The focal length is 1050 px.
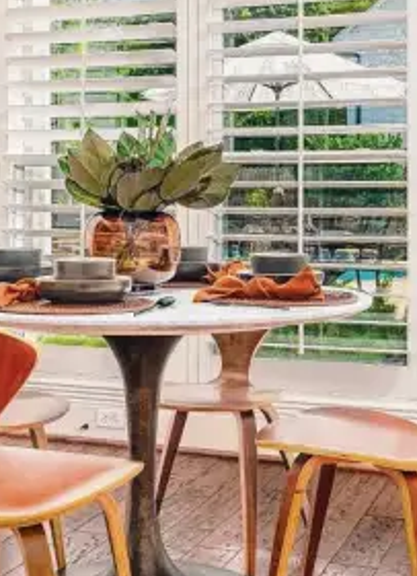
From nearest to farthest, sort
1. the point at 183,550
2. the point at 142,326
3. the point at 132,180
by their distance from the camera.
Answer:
the point at 142,326 < the point at 132,180 < the point at 183,550

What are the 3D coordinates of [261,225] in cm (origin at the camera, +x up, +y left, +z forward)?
(25, -21, 416)

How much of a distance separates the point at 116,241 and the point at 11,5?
2.35m

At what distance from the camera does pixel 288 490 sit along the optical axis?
235 centimetres

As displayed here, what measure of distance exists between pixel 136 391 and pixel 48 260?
2.39ft

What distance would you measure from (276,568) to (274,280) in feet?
2.13

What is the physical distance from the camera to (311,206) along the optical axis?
4059mm

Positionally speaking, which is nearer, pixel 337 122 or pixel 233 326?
pixel 233 326

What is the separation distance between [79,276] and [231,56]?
211 cm

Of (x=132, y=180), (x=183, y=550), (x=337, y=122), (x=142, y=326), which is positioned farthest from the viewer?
(x=337, y=122)

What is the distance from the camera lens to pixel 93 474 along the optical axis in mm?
2092

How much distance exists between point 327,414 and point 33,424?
0.76 meters

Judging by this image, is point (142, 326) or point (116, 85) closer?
point (142, 326)

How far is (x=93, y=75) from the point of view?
439 cm

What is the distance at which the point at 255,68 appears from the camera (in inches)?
162

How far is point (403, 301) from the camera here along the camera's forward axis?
404 cm

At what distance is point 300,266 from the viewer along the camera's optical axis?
2667 millimetres

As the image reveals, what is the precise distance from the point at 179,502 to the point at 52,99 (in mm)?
1866

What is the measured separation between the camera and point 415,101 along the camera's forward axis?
397 centimetres

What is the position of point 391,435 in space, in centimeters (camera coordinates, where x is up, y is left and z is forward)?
(-34, -43, 253)

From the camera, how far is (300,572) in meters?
2.95

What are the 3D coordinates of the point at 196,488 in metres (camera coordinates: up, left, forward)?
(-0.70, 0.05, 3.80)

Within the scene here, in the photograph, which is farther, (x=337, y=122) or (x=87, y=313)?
(x=337, y=122)
